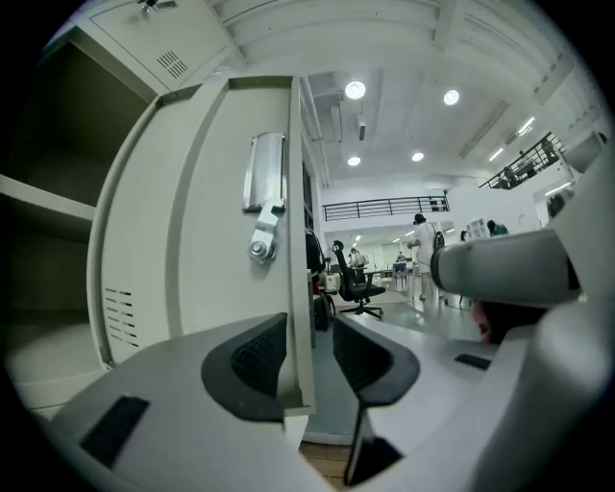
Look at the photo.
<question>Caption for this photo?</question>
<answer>Robot gripper at an open metal locker door</answer>
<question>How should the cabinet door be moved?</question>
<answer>Swing it gently on its hinges</answer>
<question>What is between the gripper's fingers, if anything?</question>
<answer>The edge of the open cabinet door</answer>
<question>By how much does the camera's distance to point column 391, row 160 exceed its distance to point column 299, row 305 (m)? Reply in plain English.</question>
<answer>I'd say 4.89 m.</answer>
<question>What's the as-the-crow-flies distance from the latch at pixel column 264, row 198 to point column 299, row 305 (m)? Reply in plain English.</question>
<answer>About 0.09 m.</answer>
